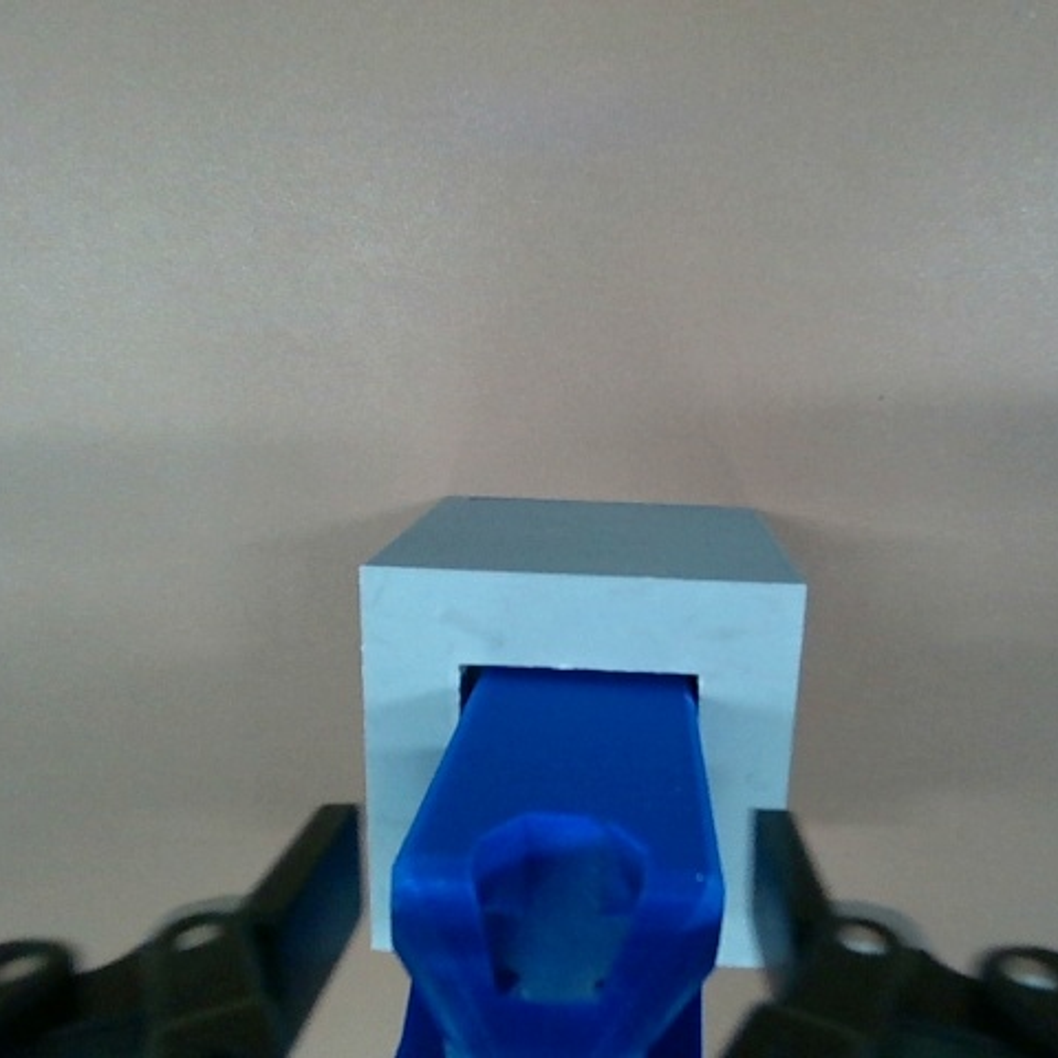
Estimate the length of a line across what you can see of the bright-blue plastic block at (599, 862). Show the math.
Actual span: about 4.5 cm
Edge pixels: (395, 862), (717, 862)
Span in the image = 717 - 395 = 322 px
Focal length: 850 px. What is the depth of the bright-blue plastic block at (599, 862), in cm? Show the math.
Depth = focal length * actual span / span in the image = 850 * 4.5 / 322 = 11.9 cm
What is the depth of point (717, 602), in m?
0.171
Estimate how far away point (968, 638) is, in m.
0.256
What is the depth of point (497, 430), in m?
0.243
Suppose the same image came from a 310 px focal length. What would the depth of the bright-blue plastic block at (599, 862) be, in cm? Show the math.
Depth = focal length * actual span / span in the image = 310 * 4.5 / 322 = 4.3 cm
